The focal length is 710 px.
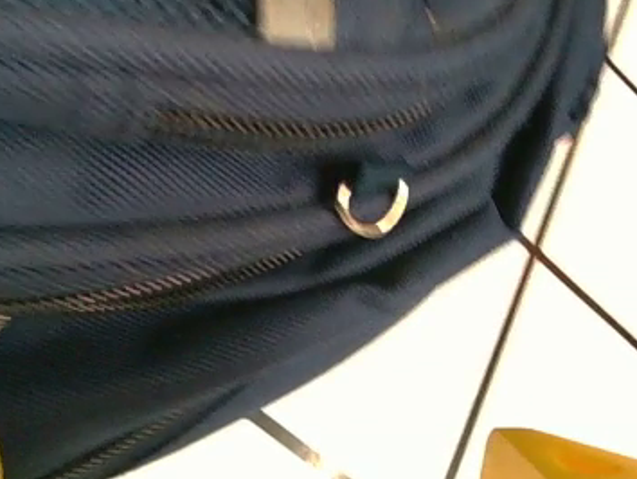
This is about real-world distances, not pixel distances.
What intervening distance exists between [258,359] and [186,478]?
6.0 cm

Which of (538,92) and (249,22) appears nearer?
(249,22)

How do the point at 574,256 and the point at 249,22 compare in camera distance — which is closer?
the point at 249,22

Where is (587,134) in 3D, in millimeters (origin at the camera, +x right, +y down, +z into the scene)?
(98, -39, 273)

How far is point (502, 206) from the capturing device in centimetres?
13.7

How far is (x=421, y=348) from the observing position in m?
0.21

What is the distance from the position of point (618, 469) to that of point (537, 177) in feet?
0.23

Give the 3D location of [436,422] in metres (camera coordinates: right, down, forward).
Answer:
(0.032, 0.050, 0.204)

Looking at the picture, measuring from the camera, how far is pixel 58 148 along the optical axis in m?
0.07

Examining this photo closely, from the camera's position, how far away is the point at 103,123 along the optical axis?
71 millimetres

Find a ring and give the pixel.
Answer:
(373, 202)

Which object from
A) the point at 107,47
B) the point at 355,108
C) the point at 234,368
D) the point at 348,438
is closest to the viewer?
the point at 107,47

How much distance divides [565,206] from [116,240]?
20.4 cm

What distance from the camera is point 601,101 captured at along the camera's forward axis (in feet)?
0.93

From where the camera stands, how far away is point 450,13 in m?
0.10

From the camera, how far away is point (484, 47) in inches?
4.06

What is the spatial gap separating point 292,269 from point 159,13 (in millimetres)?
51

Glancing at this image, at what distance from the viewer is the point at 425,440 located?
200 mm
